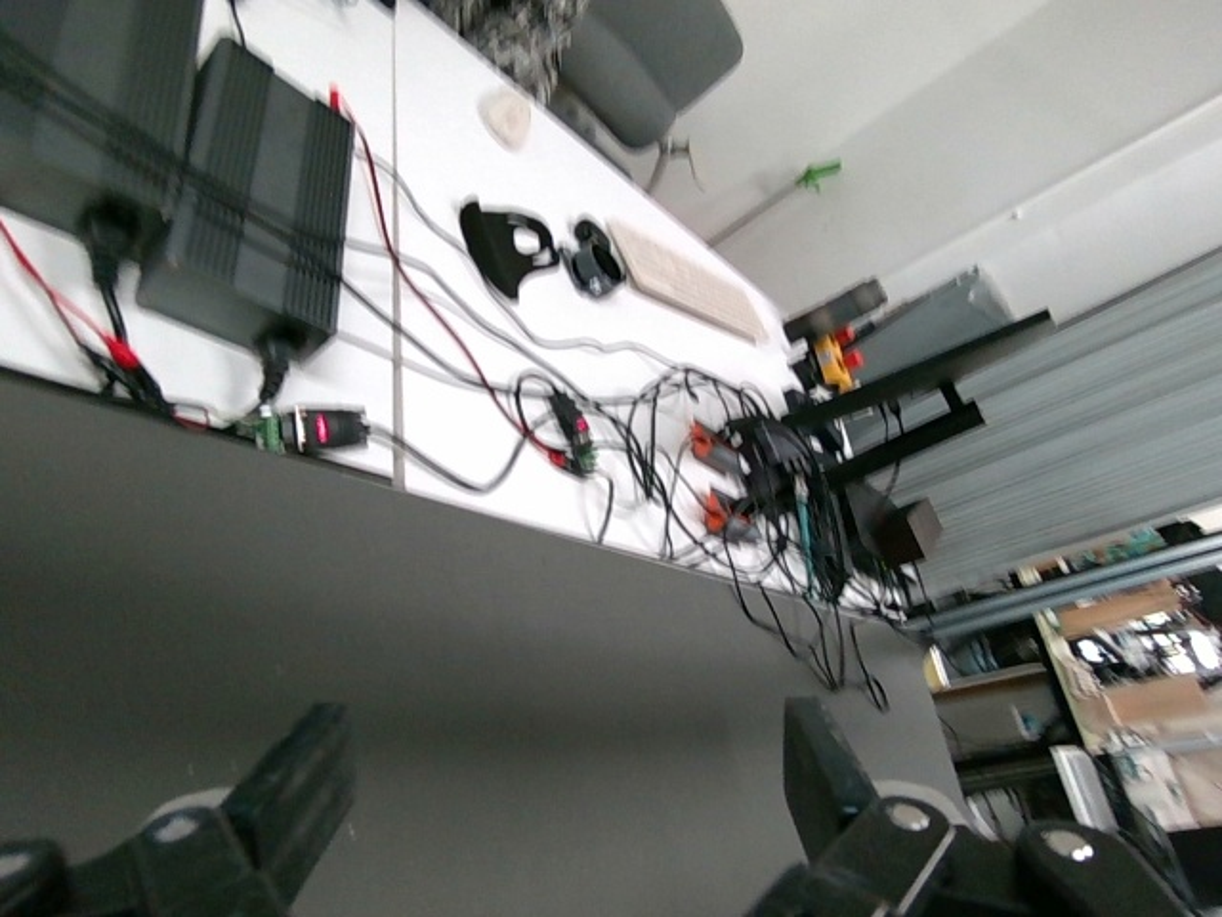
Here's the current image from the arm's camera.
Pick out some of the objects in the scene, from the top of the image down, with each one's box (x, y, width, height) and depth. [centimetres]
- gray chair: [552, 0, 191, 149]; 186.6 cm
- black power supply: [0, 0, 202, 258]; 46.0 cm
- black power supply: [137, 38, 216, 319]; 50.3 cm
- white computer mouse: [479, 88, 52, 63]; 95.4 cm
- black round device: [561, 220, 63, 78]; 96.3 cm
- white keyboard: [609, 222, 157, 122]; 118.6 cm

